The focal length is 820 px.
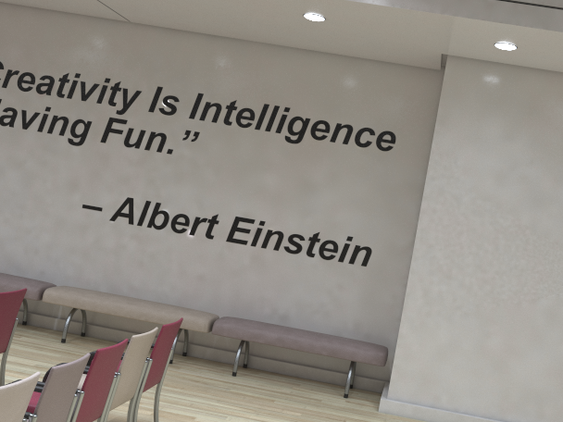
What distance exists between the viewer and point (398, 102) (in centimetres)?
876

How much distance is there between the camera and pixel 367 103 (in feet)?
28.9

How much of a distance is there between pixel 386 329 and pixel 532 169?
2.36m

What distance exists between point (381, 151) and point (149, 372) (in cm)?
402

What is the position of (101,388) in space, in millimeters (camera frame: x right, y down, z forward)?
(-1046, 1036, 4856)

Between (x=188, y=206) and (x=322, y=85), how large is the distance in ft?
6.50

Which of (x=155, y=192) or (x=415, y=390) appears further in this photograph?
(x=155, y=192)

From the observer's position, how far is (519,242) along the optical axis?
25.2 ft

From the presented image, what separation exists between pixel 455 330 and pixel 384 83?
277cm

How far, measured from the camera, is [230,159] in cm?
909

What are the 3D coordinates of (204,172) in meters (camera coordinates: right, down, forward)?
(-0.84, -0.42, 9.14)

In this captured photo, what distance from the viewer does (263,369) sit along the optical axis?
8934 mm

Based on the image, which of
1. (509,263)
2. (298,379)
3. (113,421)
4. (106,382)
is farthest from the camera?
(298,379)

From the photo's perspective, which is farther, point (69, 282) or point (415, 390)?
point (69, 282)

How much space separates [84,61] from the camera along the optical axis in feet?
30.9

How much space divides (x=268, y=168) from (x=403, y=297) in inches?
79.7

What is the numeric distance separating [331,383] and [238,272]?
158 centimetres

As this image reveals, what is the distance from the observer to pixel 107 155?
935 centimetres

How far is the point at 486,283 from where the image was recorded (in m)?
7.74

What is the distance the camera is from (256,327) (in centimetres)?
848

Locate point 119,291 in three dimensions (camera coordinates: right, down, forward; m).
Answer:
(-1.79, 0.91, 9.30)

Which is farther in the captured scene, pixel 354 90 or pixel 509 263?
pixel 354 90

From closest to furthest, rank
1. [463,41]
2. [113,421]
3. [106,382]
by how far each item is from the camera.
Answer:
[106,382]
[113,421]
[463,41]
